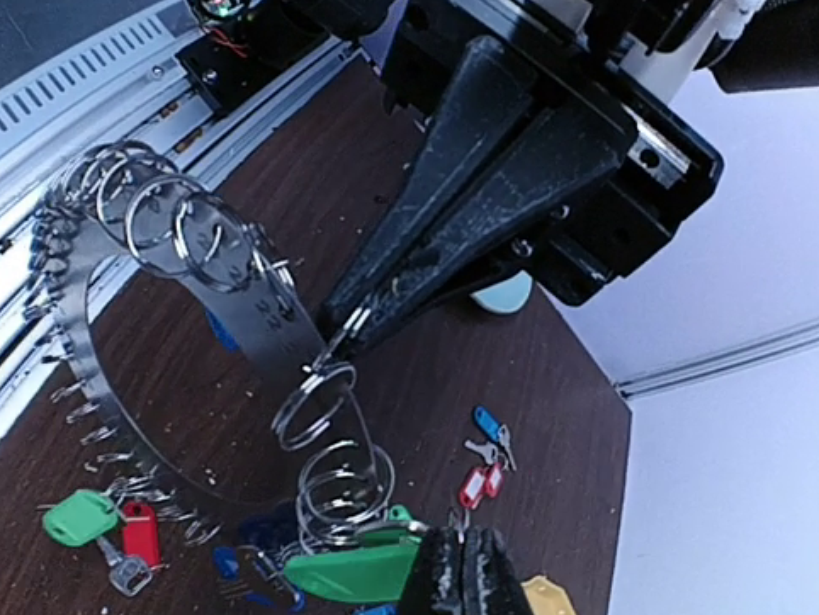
Q: What move in the plane normal to the approach direction makes the tool tip face the red-tagged key at x=138, y=532 head-on? Tell me briefly.
A: Translate 189 millimeters to the left and 181 millimeters down.
Q: How much further along its pointing direction must the tool tip go to reach the level of the red-tagged key at x=138, y=532? Tell me briefly.
A: Approx. 124 millimeters.
